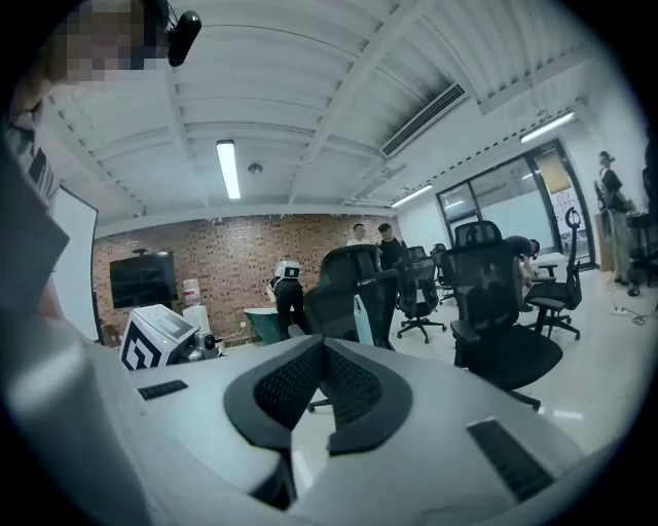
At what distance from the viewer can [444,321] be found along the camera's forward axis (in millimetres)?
1848

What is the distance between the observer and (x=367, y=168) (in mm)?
2647

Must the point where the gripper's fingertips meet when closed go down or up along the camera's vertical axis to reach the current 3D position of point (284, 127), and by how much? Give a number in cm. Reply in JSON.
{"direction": "up", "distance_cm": 169.1}

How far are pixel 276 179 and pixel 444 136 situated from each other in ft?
9.795

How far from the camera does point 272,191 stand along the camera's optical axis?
2845 millimetres

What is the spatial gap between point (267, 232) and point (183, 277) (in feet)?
5.733

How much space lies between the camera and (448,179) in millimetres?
2998

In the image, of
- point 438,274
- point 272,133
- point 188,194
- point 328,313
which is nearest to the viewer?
point 328,313

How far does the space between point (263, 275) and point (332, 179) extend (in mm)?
2268

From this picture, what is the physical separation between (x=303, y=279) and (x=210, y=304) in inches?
70.12

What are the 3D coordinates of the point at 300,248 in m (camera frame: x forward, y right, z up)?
(3.123, -0.483, 0.217)

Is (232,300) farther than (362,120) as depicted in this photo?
Yes

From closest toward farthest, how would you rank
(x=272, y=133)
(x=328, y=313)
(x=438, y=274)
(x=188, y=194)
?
(x=328, y=313) → (x=272, y=133) → (x=188, y=194) → (x=438, y=274)

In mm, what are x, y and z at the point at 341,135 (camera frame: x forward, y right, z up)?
(1811, 245, 1727)

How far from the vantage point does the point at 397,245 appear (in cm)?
219.3

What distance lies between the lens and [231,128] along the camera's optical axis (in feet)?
4.336

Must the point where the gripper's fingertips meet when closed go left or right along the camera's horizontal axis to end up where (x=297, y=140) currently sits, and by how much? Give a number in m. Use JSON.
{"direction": "left", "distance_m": 0.355}

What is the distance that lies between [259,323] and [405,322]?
2.156 meters

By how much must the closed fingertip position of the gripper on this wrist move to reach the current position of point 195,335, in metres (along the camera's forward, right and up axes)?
(0.029, -0.140, -0.035)

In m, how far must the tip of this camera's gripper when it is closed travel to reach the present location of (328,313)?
0.546

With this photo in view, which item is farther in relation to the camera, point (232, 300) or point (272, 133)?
point (232, 300)

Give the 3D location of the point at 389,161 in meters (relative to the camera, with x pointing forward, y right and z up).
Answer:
(2.153, 1.048, 1.570)

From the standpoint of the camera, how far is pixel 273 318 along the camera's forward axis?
2.063 metres

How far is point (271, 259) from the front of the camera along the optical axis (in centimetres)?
284.3

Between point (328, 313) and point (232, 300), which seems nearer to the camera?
point (328, 313)

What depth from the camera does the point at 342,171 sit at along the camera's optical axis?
8.569 ft

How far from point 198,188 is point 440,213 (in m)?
5.314
